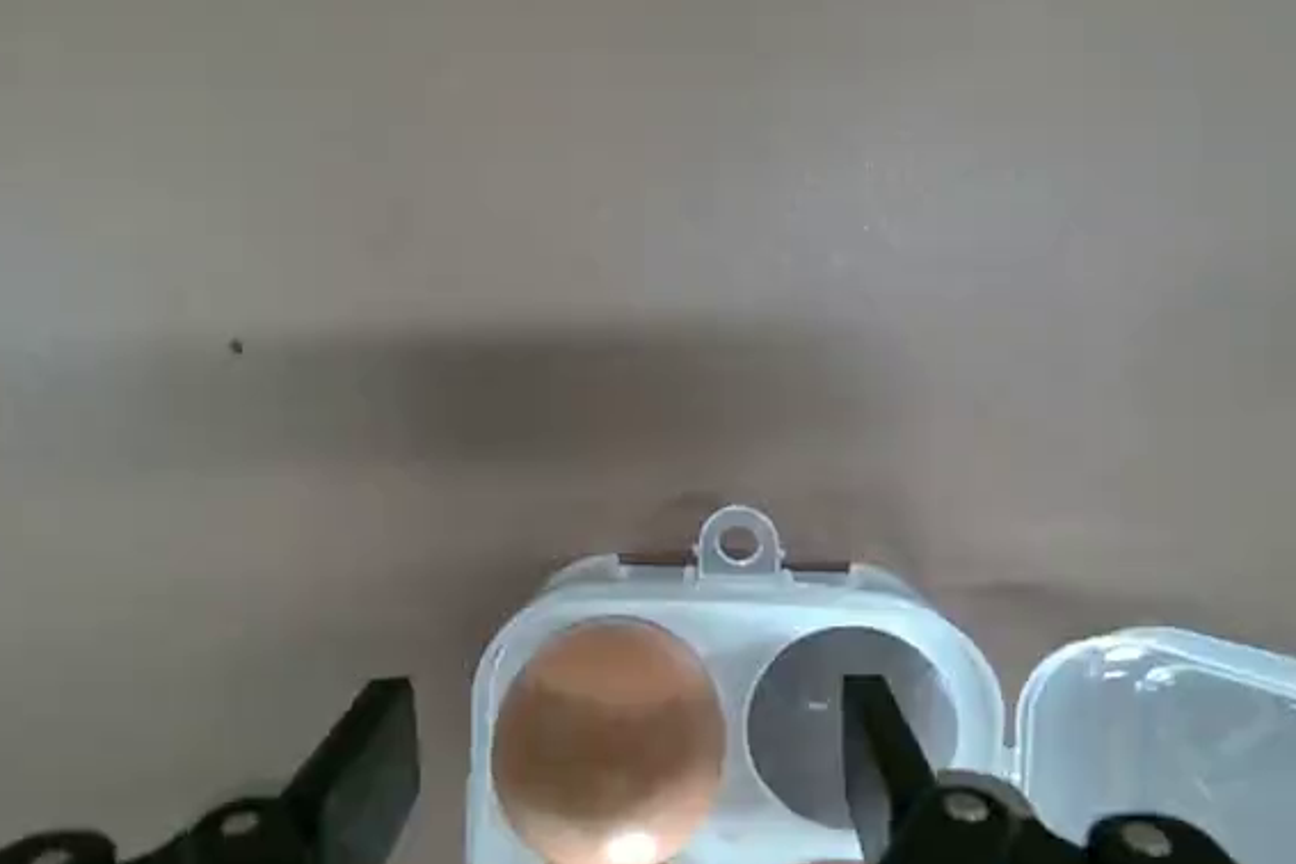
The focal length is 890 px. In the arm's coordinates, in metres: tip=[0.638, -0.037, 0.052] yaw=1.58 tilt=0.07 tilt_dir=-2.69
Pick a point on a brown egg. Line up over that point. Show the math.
Brown egg: pixel (616, 716)
Spot straight below the gripper: (636, 689)
Gap right in the picture ≈ -0.004 m
Gap up in the picture ≈ -0.004 m
Picture right, in the arm's axes = (cos(yaw), sin(yaw)) = (cos(1.58), sin(1.58)) = (-0.009, 1.000)
Picture up, in the arm's axes = (-sin(yaw), cos(yaw)) = (-1.000, -0.009)
Move = gap right × picture right + gap up × picture up = -0.004 × (-0.009, 1.000) + (-0.004) × (-1.000, -0.009) = (0.004, -0.004) m
New position = tip + move = (0.638, -0.037) + (0.004, -0.004) = (0.642, -0.041) m
Distance to move = √(0.004² + (-0.004)²) = 0.006 m
Lined up before the move (within 0.02 m)? 0.006 < 0.02, so yes
